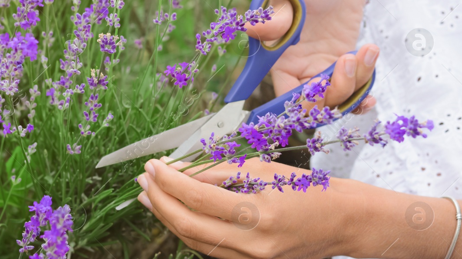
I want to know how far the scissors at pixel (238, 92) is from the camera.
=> 48.7 centimetres.
